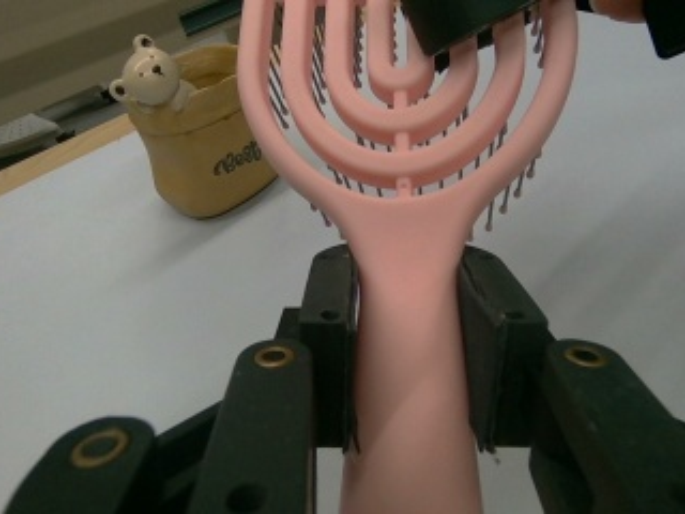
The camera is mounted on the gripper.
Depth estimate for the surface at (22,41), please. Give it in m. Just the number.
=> 1.181
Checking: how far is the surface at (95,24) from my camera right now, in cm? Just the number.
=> 125.3
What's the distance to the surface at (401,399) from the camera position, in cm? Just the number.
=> 7.4
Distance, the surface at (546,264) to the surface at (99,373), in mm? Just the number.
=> 225
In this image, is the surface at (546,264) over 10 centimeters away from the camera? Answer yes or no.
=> Yes.
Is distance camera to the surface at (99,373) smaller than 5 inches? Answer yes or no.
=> No.
